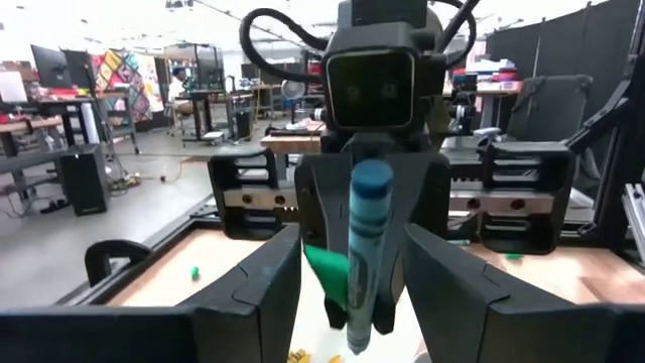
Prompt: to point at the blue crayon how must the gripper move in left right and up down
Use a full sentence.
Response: Centering the claw on the blue crayon means moving it 0.00 m right and 0.03 m up.

